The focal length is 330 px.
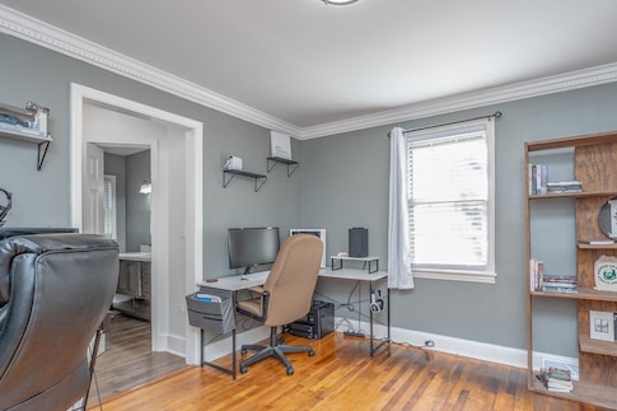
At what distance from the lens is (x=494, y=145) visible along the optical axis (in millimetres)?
2851

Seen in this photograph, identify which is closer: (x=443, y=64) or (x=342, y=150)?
(x=443, y=64)

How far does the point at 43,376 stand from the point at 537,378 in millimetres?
3041

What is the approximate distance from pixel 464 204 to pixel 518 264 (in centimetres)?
70

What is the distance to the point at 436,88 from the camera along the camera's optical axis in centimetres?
289

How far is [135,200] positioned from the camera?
529cm

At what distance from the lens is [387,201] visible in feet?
11.5

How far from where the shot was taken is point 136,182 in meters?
5.29

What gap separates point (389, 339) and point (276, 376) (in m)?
1.31

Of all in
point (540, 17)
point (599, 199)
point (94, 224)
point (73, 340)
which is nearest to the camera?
point (73, 340)

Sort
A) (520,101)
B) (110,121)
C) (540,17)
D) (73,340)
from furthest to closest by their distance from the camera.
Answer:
1. (110,121)
2. (520,101)
3. (540,17)
4. (73,340)

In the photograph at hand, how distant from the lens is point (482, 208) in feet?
9.50

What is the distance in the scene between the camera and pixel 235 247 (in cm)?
319

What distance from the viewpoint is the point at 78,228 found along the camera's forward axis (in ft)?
7.35

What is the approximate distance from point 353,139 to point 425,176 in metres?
0.98

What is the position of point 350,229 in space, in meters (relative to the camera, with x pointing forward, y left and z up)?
(3.63, -0.48, -0.28)

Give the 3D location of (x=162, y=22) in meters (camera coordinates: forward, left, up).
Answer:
(2.14, 0.86, 1.09)

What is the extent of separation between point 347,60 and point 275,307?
1998mm

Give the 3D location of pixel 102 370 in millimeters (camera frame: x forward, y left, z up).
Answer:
(2831, 1721, -1405)

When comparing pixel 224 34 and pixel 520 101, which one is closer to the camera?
pixel 224 34

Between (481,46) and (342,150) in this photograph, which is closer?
(481,46)

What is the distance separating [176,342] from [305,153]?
101 inches

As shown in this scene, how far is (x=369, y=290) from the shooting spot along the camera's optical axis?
3506 mm
